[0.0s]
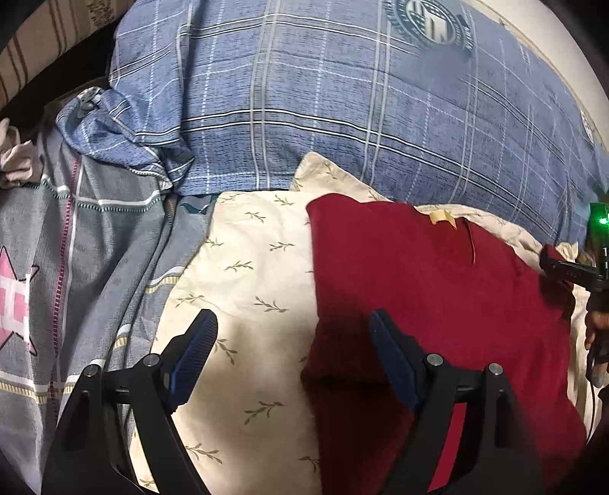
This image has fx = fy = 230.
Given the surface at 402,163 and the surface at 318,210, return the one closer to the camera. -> the surface at 318,210
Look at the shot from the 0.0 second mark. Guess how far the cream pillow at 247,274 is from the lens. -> 189mm
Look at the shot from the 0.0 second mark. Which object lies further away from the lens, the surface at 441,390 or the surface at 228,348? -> the surface at 228,348
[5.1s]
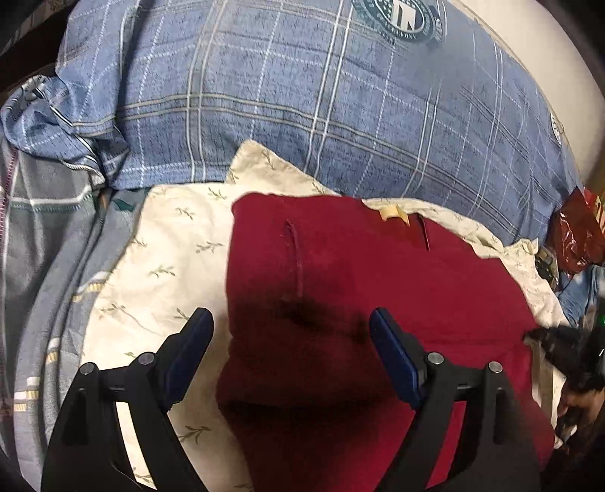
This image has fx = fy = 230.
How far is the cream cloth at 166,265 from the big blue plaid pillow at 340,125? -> 235mm
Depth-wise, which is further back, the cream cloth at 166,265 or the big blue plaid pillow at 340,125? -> the big blue plaid pillow
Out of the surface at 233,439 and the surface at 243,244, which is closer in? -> the surface at 233,439
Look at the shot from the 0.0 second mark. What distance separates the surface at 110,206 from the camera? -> 201mm
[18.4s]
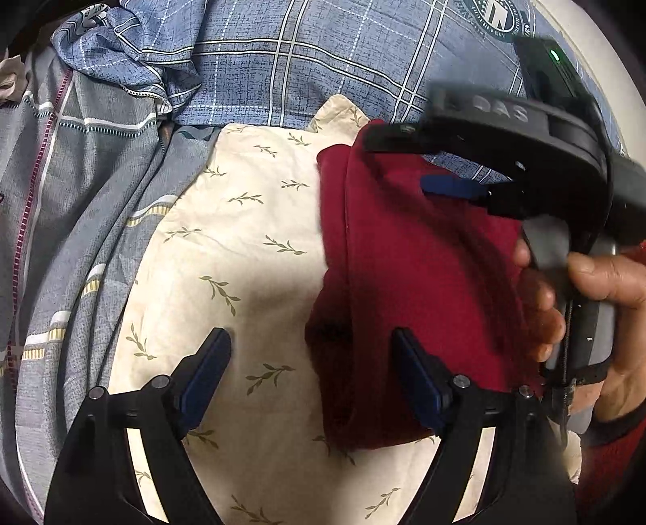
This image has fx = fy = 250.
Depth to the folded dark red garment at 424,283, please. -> 136mm
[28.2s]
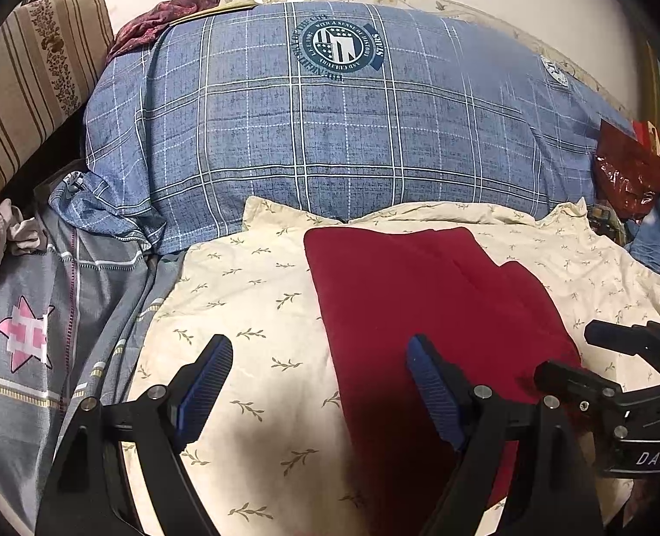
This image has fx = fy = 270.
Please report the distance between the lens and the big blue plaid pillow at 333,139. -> 373mm
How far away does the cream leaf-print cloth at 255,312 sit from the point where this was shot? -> 242mm
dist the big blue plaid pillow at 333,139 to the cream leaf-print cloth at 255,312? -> 281mm
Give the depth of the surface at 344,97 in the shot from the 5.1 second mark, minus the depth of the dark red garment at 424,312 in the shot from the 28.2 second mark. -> 58mm
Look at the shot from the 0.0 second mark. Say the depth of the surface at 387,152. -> 267mm
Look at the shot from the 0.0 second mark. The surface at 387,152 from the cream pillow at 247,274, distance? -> 229mm
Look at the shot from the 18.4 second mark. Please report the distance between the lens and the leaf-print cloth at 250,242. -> 145mm
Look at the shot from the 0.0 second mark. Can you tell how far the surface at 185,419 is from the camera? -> 106mm
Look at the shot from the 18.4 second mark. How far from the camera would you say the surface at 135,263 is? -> 129mm
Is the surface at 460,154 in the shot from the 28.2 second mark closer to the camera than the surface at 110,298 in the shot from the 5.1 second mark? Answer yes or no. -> no
